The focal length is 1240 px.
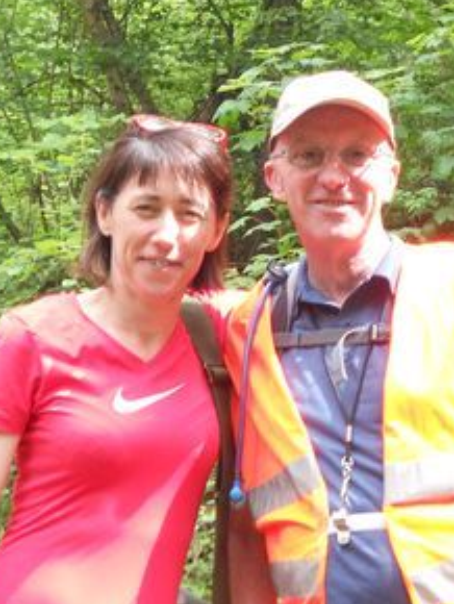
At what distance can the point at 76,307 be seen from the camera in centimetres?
274

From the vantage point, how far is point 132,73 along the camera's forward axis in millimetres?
9986

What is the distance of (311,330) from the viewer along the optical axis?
2.63 m

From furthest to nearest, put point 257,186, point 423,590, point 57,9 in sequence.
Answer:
1. point 57,9
2. point 257,186
3. point 423,590

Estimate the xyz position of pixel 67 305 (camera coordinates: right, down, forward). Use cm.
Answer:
(-35, 1, 274)

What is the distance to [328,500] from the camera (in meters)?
2.45

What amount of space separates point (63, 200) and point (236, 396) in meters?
6.93

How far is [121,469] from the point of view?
8.47 feet

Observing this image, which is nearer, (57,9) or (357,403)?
(357,403)

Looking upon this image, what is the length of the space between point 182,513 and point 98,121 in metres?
5.80

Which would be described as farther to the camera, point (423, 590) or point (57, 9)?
point (57, 9)

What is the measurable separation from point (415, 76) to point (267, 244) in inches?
58.0

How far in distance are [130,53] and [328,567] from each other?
797 cm

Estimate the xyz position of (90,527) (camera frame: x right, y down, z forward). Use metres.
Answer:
(-0.28, 0.46, 2.59)

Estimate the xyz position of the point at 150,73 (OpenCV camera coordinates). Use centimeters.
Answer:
(-63, -188, 1020)

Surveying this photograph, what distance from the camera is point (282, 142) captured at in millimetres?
2715

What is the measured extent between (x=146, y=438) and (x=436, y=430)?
0.61 metres

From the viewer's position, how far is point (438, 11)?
934 cm

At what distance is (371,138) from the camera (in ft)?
8.78

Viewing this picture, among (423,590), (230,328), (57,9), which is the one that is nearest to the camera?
(423,590)

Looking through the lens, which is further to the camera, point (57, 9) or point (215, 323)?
point (57, 9)

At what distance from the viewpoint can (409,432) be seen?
2.37 metres

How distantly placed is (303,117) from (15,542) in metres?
1.08
